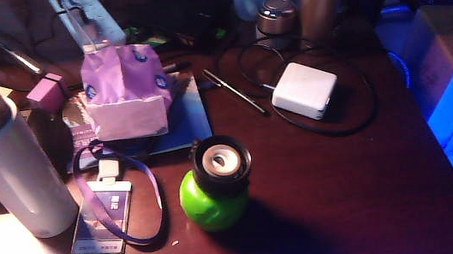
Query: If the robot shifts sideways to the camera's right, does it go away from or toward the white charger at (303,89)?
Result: Toward
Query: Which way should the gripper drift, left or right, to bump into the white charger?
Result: Right
